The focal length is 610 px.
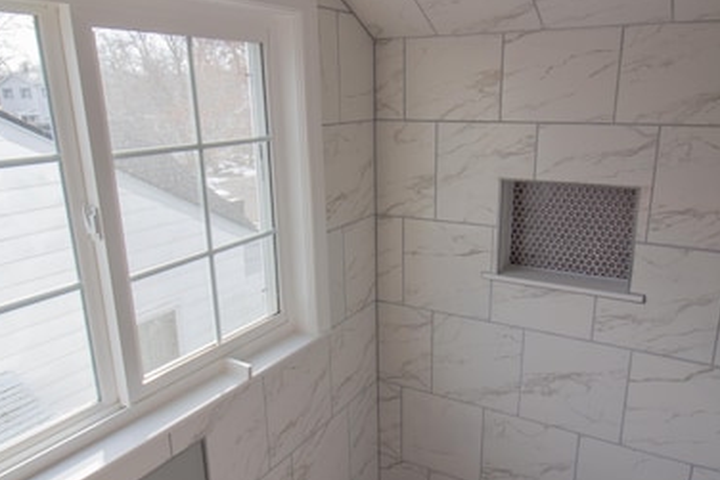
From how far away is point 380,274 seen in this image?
2.29 metres

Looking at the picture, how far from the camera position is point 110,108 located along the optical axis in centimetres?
139

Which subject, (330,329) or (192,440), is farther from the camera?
(330,329)

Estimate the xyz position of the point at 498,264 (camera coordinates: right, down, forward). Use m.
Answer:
(0.48, 0.09, 2.07)

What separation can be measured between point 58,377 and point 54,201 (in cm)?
39

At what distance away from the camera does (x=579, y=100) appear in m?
1.82

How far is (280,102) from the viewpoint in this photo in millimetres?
1835

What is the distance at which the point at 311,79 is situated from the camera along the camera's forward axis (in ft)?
5.96

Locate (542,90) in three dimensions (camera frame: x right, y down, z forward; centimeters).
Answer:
(55, -45, 186)

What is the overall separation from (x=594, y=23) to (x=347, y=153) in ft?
2.70

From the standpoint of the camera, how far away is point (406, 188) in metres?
2.16

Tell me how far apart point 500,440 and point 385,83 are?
1.34 metres

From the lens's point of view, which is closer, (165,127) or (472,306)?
(165,127)

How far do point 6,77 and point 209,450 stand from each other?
0.99 m

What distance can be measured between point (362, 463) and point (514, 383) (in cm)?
71

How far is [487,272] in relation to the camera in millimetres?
2076

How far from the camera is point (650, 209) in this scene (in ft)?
5.84

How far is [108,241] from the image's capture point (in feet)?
4.50

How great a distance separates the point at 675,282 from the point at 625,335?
0.23m

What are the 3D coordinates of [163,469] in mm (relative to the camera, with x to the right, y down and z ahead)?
(-478, 563, 1472)

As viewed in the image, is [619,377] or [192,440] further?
[619,377]
